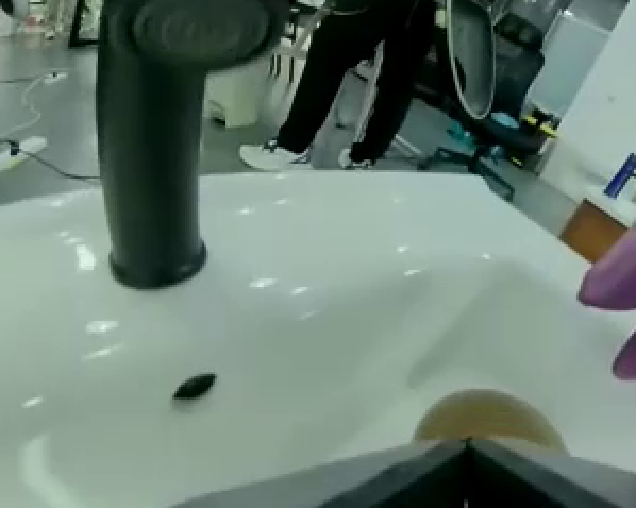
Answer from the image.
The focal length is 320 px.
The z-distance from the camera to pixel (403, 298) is 187 millimetres.
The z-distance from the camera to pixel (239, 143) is 1459 millimetres.
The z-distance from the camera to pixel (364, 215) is 228 millimetres.
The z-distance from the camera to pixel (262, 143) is 1512 millimetres.
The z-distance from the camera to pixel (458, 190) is 308 millimetres.
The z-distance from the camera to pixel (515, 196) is 1928 millimetres.
